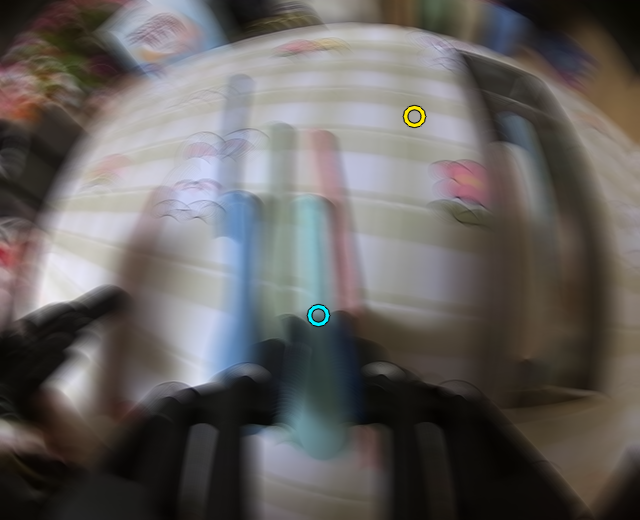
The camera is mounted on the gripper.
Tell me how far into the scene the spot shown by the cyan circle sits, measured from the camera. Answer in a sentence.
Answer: That's 0.131 metres.
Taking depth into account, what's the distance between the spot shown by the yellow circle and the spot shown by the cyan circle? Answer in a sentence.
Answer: It comes to 0.173 metres.
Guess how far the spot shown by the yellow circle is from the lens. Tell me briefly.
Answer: 0.164 metres.
